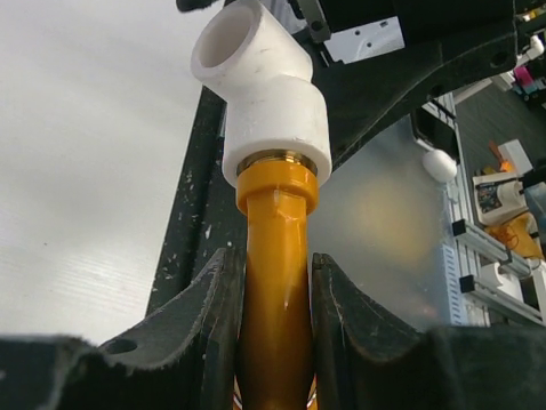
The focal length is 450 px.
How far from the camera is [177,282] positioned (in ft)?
1.47

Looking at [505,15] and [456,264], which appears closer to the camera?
[505,15]

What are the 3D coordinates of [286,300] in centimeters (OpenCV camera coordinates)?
(0.4, 2.6, 12.2)

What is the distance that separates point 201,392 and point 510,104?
4812 mm

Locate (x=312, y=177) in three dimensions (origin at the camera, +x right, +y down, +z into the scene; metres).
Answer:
(0.013, -0.009, 0.146)

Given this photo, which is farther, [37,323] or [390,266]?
[390,266]

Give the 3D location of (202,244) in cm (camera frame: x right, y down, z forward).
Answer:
(-7.4, 4.2, 47.8)

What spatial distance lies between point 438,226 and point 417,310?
7.90 inches

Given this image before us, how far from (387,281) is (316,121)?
21.64 inches

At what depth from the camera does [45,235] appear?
1.253ft

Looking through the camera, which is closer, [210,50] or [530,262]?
[210,50]

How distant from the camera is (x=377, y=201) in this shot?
71.9cm

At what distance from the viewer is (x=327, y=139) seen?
15.2cm

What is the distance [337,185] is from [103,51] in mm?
360

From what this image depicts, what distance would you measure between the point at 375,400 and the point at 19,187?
1.327 feet

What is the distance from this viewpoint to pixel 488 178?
295.2cm

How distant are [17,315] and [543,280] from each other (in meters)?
0.96

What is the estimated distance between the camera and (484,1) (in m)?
0.19

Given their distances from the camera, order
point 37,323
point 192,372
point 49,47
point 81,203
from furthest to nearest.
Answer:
point 49,47, point 81,203, point 37,323, point 192,372

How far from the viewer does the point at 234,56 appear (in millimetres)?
148

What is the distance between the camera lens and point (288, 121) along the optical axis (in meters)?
0.14

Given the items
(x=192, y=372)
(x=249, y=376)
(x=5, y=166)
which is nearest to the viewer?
(x=192, y=372)

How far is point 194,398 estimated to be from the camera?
0.06 m
